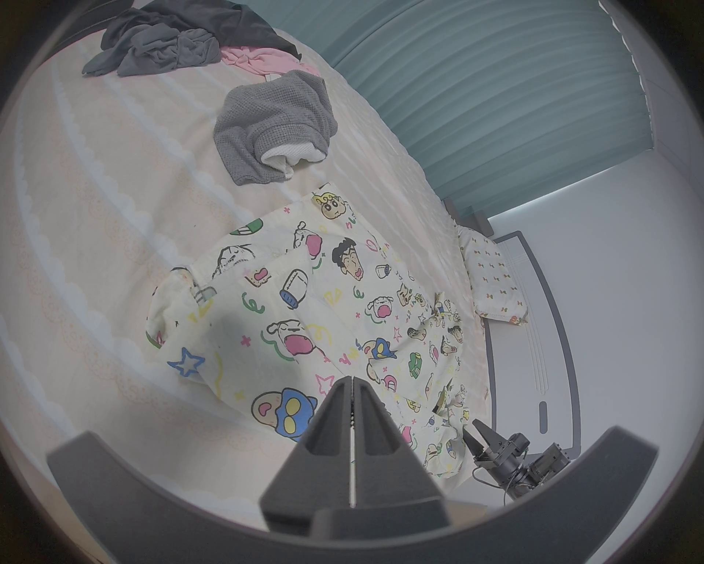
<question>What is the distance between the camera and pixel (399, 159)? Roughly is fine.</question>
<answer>Pixel (399, 159) sits about 73cm away.</answer>
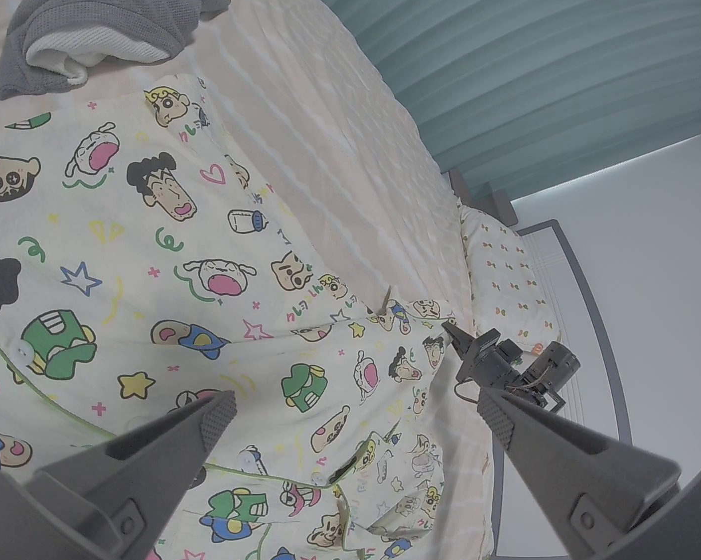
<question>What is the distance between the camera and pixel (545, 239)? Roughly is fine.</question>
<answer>Pixel (545, 239) sits about 110cm away.</answer>
